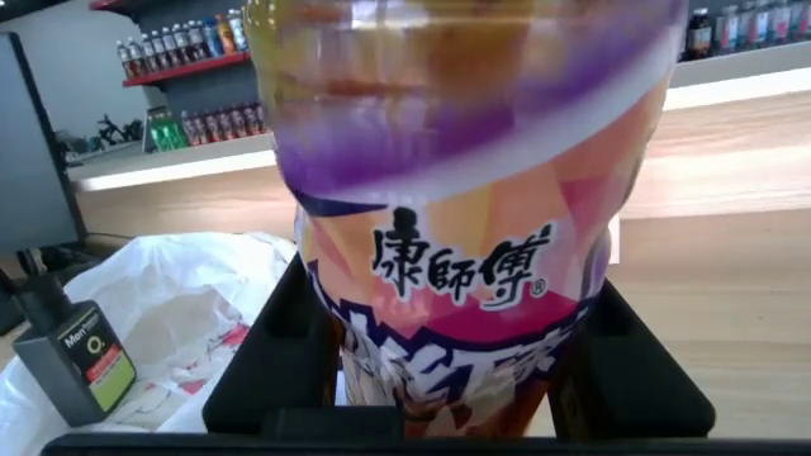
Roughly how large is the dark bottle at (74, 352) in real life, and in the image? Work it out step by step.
Physical span: about 13.4 cm
Opposite edges: (25, 285), (114, 408)
Span in pixels = sqrt((114 - 25)^2 + (408 - 285)^2) = 152 px
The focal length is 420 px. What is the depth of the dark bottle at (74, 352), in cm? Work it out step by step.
Distance from the camera = focal length * physical span / span in pixels = 420 * 13.4 / 152 = 37.0 cm
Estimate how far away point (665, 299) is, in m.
0.354
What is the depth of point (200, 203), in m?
0.672
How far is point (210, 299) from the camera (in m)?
0.469
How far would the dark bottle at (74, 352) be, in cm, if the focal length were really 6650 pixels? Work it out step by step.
Distance from the camera = focal length * physical span / span in pixels = 6650 * 13.4 / 152 = 586.2 cm
